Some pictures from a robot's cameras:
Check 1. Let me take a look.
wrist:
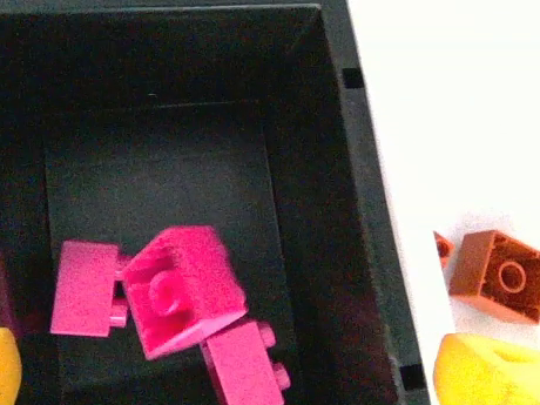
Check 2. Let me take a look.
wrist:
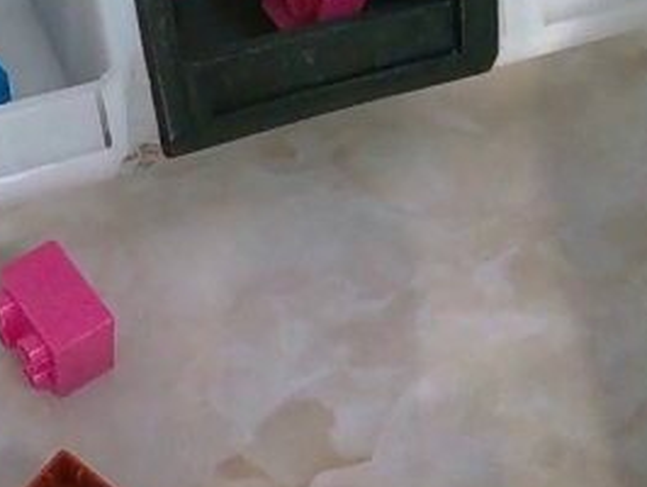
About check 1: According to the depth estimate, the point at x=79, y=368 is 17.7 cm from the camera.
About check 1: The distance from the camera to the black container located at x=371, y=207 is 14.0 cm.
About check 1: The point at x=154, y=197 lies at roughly 19.7 cm from the camera.
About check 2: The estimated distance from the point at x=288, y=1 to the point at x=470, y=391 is 15.4 cm.
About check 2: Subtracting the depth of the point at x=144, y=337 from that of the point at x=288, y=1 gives 6.6 cm.
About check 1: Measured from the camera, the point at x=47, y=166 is 18.5 cm away.
